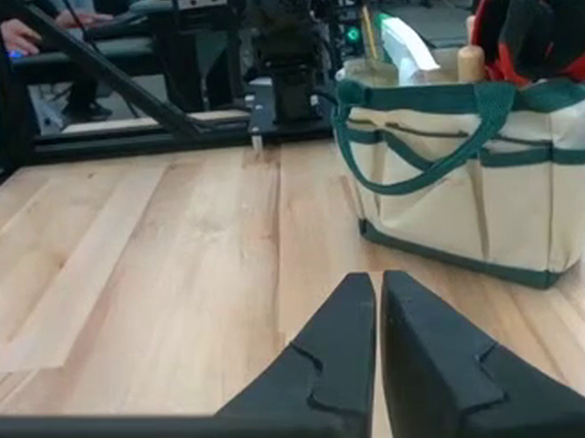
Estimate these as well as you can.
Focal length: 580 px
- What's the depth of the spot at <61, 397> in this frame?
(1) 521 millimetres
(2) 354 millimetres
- (2)
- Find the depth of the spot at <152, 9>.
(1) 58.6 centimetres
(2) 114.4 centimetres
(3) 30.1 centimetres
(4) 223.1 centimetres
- (2)
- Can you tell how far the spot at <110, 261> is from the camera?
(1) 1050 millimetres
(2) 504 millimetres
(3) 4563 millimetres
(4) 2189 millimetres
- (2)
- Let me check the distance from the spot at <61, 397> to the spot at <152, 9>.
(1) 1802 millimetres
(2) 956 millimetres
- (2)
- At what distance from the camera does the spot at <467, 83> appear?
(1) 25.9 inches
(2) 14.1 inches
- (2)
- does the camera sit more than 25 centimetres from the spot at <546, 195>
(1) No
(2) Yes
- (2)
